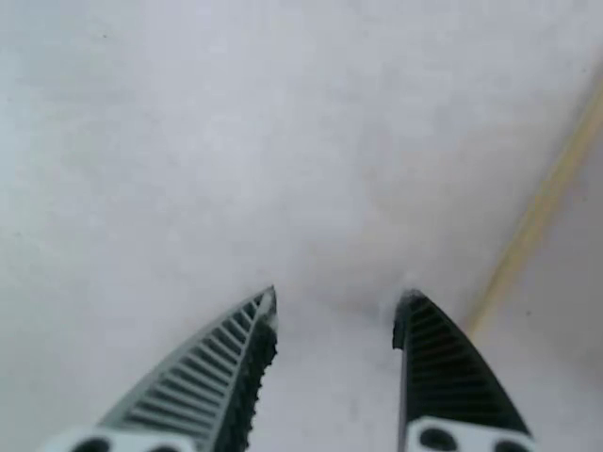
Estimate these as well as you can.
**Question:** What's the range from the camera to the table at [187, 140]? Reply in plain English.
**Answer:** The z-distance from the camera to the table at [187, 140] is 131 millimeters.

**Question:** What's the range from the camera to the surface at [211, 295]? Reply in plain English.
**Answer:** The z-distance from the camera to the surface at [211, 295] is 142 millimeters.

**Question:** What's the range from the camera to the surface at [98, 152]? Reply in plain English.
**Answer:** The z-distance from the camera to the surface at [98, 152] is 137 millimeters.

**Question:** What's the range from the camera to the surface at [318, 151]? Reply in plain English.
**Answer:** The z-distance from the camera to the surface at [318, 151] is 127 millimeters.

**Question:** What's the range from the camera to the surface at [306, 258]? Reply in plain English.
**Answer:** The z-distance from the camera to the surface at [306, 258] is 135 millimeters.

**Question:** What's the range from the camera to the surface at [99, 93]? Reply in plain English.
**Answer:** The z-distance from the camera to the surface at [99, 93] is 131 millimeters.

